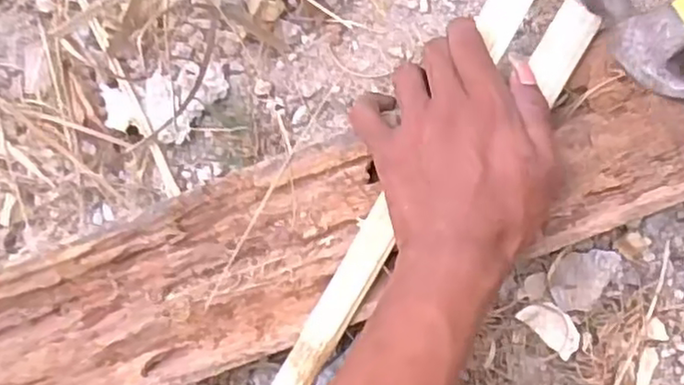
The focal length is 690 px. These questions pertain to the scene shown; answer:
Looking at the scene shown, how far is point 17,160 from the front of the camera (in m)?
0.566

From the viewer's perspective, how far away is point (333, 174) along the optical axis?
41.8cm

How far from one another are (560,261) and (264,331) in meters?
0.189

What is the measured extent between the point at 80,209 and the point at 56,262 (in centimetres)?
9.5

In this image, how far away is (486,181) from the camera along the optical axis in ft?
1.145

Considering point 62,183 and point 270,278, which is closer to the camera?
point 270,278

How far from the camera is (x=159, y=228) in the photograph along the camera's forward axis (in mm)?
449

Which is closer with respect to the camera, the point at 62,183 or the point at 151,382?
the point at 151,382

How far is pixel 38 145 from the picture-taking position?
1.829ft

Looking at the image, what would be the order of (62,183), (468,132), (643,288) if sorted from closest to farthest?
(468,132)
(643,288)
(62,183)

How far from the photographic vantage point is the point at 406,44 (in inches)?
18.31

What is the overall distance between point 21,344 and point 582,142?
36.9 cm

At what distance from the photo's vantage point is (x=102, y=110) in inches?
21.04

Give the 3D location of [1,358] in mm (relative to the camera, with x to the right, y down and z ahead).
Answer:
(-206, 106, 478)

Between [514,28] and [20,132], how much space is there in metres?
0.375

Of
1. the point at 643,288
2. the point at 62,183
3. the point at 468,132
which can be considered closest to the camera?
the point at 468,132

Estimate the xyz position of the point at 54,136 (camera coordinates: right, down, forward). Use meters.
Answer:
(-0.199, -0.038, 0.550)

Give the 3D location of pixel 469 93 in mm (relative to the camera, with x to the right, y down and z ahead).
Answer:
(70, -53, 367)

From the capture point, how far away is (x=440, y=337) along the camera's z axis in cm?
30.5

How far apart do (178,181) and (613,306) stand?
12.27 inches

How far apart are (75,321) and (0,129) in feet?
0.594

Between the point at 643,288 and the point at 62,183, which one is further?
the point at 62,183

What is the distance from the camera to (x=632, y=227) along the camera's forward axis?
0.412 m
